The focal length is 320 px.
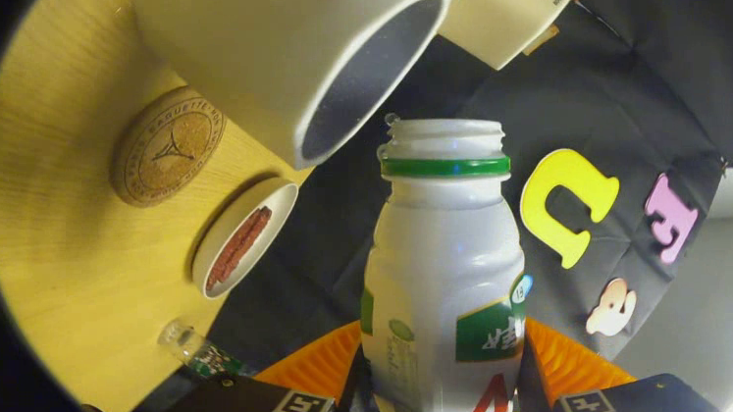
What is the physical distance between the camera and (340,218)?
0.73m

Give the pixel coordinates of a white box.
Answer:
(501,3)

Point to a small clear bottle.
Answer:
(192, 346)

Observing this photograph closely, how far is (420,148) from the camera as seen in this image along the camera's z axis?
86mm

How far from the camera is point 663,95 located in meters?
0.73

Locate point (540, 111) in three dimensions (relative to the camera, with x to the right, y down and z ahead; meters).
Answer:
(0.459, -0.299, 0.742)

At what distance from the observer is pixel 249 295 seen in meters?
0.73

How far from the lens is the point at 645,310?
755mm

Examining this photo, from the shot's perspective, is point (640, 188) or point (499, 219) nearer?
point (499, 219)

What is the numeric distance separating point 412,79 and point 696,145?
1174mm

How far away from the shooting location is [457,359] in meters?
0.08

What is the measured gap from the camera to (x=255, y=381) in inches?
3.10

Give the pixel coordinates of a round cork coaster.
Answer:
(168, 148)

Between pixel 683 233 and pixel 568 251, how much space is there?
1.980 ft

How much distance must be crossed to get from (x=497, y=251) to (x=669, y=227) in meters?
1.21

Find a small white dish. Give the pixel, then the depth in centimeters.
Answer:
(244, 236), 38.4 centimeters

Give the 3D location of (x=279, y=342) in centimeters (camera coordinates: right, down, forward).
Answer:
(-24.1, 38.9, 72.7)

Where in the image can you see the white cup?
(286, 32)

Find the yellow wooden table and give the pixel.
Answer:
(70, 267)

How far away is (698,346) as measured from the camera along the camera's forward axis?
30.22 inches

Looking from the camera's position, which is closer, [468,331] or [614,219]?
[468,331]

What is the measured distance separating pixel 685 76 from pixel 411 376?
1.26 meters
